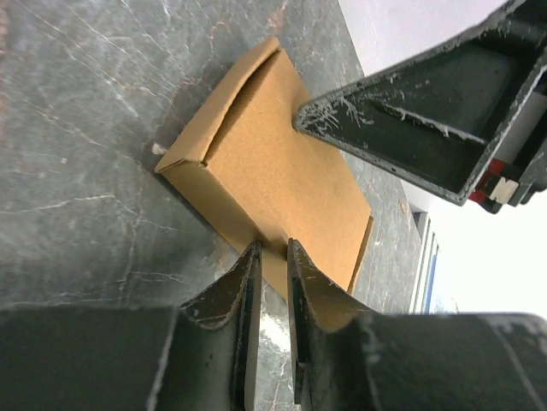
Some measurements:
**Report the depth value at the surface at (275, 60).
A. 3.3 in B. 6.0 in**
B

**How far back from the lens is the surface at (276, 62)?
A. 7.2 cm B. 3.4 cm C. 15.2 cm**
C

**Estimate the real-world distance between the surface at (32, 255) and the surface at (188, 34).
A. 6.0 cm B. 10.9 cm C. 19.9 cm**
B

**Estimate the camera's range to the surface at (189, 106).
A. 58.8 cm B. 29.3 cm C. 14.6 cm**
C

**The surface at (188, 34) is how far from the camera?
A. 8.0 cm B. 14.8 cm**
B

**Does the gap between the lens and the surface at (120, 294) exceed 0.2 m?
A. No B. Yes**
A

